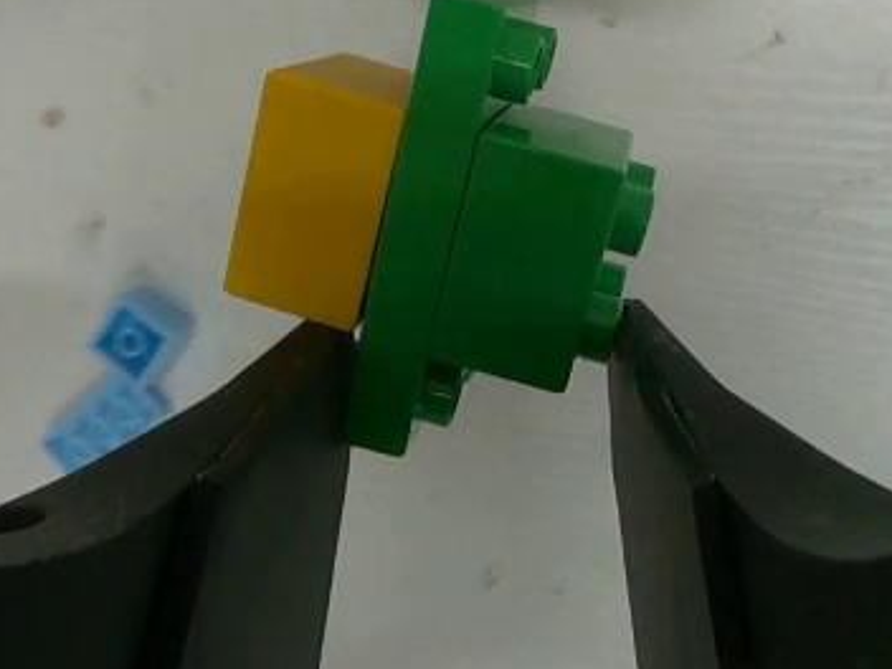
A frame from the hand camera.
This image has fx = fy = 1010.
1. Suppose an object were set at the exact midpoint of the light blue brick near (x=143, y=340) and the yellow-orange brick near (x=328, y=112). Would it show up right of the light blue brick near (x=143, y=340) in the image?
1. yes
2. no
1
2. Suppose the picture is mirrored left-to-right. Is the light blue brick near (x=143, y=340) then to the right or left of the yellow-orange brick near (x=328, y=112)?
1. left
2. right
2
3. If fog creeps into the image from the top edge, which of the light blue brick near (x=143, y=340) or the yellow-orange brick near (x=328, y=112) is swallowed first?
1. the yellow-orange brick
2. the light blue brick
1
4. If a flash went off at the camera, which object would its light reach last, the light blue brick near (x=143, y=340) or the yellow-orange brick near (x=328, y=112)?
1. the light blue brick
2. the yellow-orange brick
1
